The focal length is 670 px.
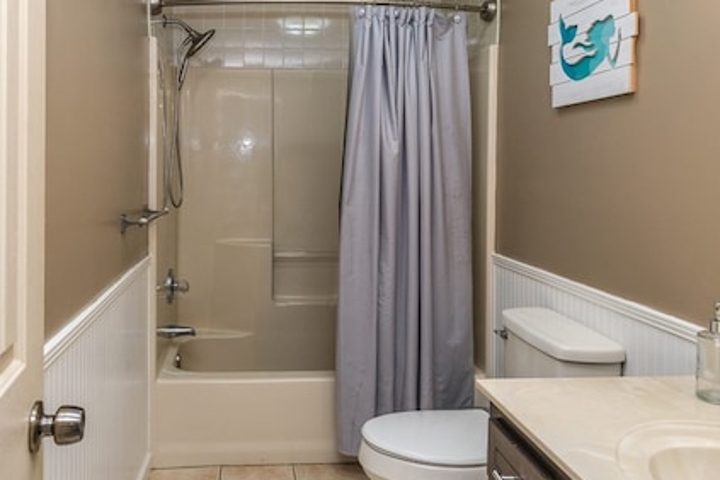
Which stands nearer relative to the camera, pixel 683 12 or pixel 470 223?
pixel 683 12

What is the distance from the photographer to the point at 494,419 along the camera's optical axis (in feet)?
4.42

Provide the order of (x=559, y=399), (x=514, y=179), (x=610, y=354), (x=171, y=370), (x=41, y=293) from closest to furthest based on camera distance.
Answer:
(x=41, y=293) → (x=559, y=399) → (x=610, y=354) → (x=514, y=179) → (x=171, y=370)

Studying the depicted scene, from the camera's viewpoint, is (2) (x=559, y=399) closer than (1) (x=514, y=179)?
Yes

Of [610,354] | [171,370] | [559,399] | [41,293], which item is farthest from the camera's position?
[171,370]

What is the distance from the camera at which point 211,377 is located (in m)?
2.82

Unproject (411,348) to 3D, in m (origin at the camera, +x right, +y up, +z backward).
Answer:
(0.20, -0.42, -2.62)

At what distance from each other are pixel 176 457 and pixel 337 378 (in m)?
0.76

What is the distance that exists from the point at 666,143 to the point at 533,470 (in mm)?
839

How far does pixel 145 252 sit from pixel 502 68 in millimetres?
1544

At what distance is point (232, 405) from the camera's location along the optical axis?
2.79 meters

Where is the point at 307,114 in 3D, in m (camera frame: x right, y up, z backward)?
(-0.26, 0.63, -3.33)

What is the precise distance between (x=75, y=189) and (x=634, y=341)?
53.8 inches

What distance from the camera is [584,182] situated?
1.92 meters

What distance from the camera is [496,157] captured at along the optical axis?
260cm

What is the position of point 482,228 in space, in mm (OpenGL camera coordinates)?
(491, 46, -2694)

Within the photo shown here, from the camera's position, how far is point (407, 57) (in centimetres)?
259

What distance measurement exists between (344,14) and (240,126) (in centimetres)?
76

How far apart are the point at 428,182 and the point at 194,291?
1404 mm

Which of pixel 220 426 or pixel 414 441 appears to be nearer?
pixel 414 441

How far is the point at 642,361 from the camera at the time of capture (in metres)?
1.62

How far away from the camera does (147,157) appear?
2595mm

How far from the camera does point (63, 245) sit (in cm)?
141
